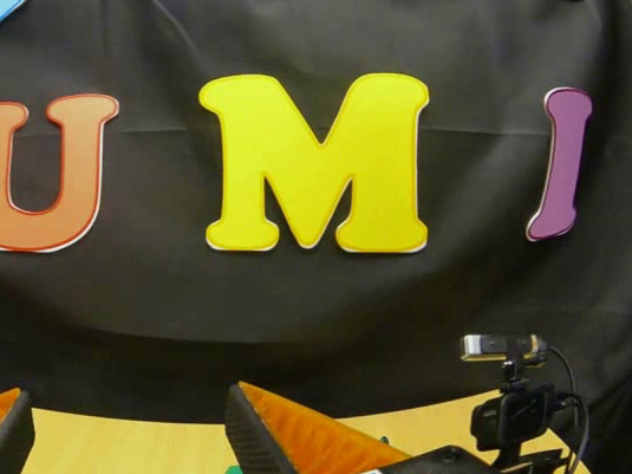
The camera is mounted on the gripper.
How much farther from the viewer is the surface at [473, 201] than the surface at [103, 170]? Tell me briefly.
Depth difference is 14.9 cm.

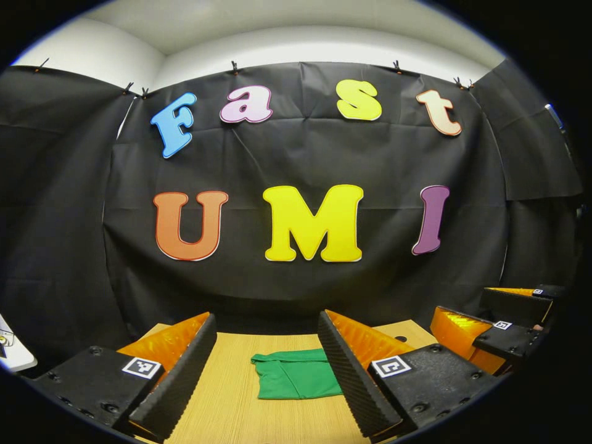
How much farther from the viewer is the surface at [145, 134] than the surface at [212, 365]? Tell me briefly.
Depth difference is 22.6 cm.

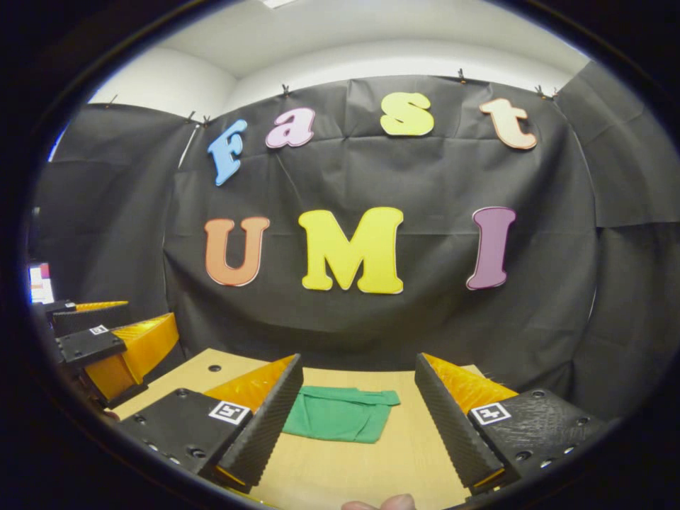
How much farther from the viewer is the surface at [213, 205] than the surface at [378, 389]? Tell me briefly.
Depth difference is 26.6 cm.

